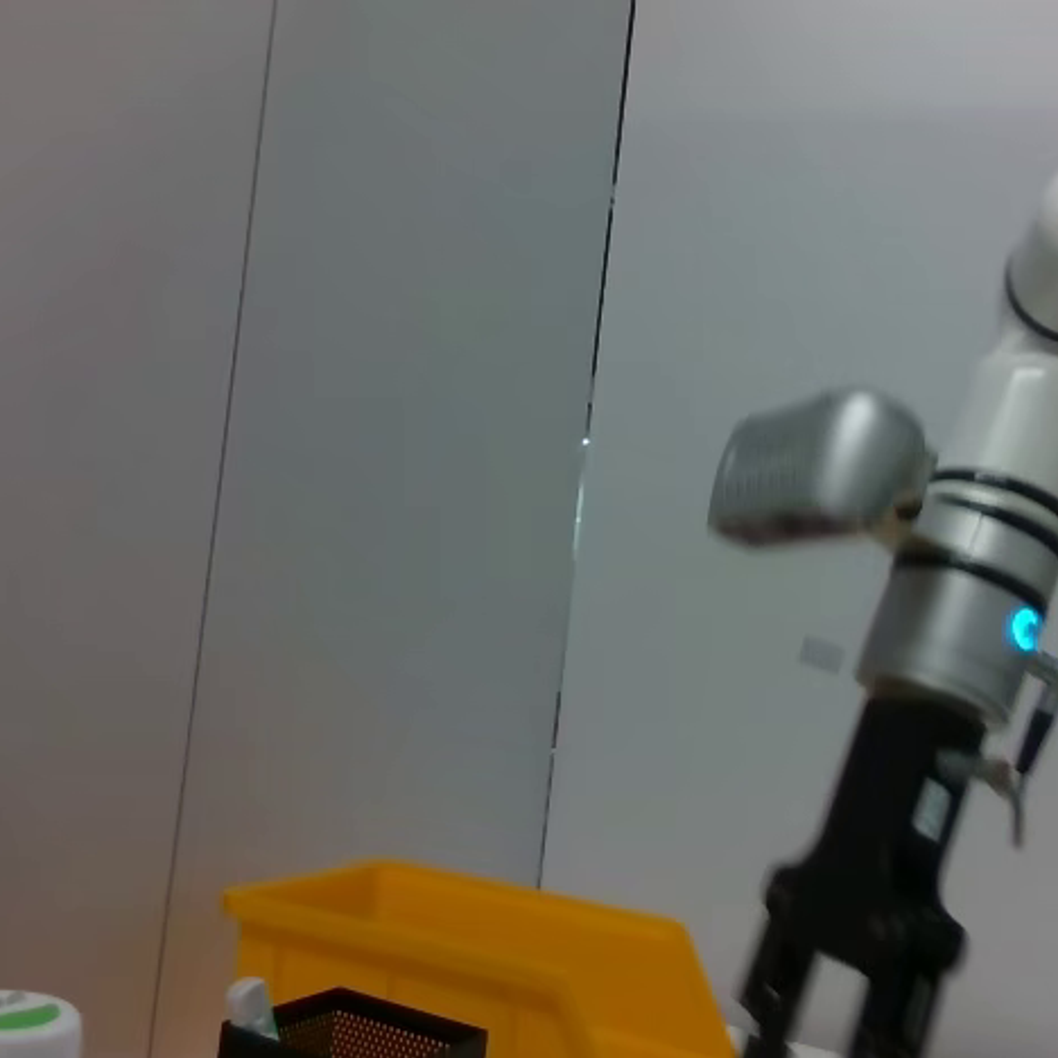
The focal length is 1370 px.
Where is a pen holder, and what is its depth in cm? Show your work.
Pixel: (342, 1038)
Edge pixels: (220, 1036), (484, 1036)
Span in pixels = 484 - 220 = 264 px
Physical span ~ 9.7 cm
Depth = focal length * physical span / span in pixels = 1370 * 9.7 / 264 = 50.3 cm
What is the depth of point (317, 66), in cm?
74.9
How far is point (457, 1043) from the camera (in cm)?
49.9
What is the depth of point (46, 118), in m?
0.59
